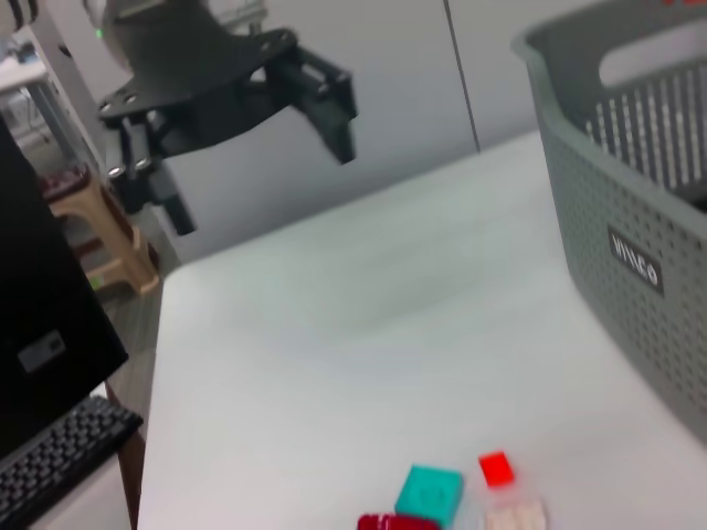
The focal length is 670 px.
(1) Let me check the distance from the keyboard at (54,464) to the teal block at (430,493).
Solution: My estimate is 62.0 cm.
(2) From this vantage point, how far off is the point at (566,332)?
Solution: I'd say 46.8 cm.
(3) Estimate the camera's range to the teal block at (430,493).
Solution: 38.1 cm, roughly.
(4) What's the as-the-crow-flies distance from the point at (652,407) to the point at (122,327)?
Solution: approx 210.2 cm
